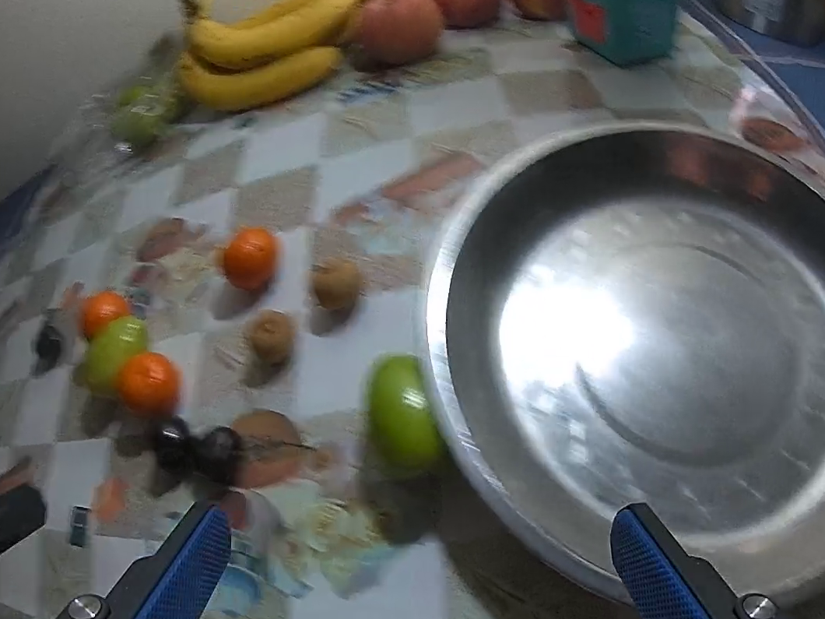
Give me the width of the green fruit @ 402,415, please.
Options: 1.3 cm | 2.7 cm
2.7 cm

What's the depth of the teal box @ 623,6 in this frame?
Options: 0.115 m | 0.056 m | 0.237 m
0.237 m

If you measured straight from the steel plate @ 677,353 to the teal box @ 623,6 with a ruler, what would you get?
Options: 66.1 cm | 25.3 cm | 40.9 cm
25.3 cm

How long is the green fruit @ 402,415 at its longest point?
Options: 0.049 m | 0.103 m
0.049 m

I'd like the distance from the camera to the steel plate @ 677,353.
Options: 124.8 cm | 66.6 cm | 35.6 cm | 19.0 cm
19.0 cm

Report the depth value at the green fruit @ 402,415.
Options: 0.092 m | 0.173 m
0.173 m

